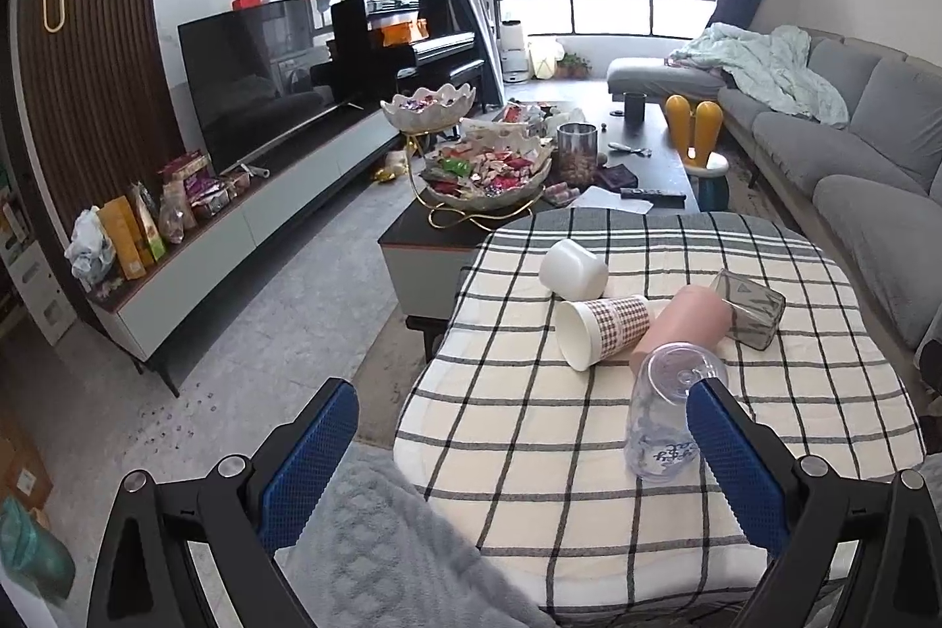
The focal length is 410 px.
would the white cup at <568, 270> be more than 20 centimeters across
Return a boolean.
False

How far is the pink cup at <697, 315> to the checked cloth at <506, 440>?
~22.2 centimeters

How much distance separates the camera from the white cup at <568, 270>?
~47.0 centimeters

